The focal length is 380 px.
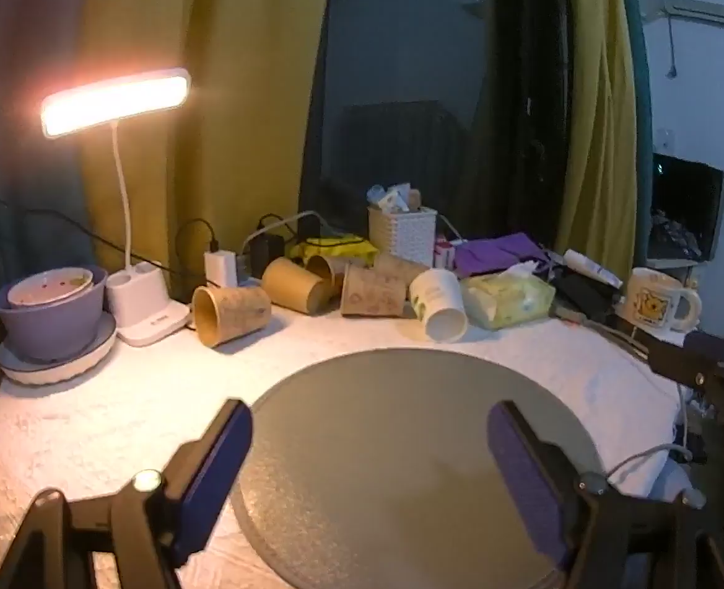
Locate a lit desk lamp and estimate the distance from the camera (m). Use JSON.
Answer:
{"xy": [119, 100], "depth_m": 0.273}

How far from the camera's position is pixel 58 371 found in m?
0.308

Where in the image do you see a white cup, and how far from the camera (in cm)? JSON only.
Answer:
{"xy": [441, 305], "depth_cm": 44.5}

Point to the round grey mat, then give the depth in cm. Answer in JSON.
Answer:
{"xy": [407, 503], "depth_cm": 23.6}

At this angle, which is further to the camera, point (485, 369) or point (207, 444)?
point (485, 369)

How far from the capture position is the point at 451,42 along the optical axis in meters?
0.909

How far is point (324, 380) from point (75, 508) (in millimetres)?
322

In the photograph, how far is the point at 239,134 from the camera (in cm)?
50.1

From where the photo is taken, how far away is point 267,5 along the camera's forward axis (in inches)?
16.46

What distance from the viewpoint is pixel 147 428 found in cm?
28.7

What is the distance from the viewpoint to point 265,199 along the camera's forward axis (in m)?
0.576

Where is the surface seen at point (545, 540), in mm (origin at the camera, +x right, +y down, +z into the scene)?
(42, 56, 66)

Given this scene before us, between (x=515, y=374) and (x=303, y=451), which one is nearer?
(x=303, y=451)

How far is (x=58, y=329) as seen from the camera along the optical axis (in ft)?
1.045

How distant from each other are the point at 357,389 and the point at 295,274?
22.1 cm

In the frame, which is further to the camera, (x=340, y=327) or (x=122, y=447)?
(x=340, y=327)

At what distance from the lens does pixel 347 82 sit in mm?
676

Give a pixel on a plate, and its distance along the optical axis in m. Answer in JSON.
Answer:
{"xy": [57, 371], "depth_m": 0.306}

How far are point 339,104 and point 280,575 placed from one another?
28.90 inches

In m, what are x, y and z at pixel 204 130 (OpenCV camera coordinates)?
(-0.221, -0.231, 0.465)

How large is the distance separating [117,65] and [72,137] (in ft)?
0.341
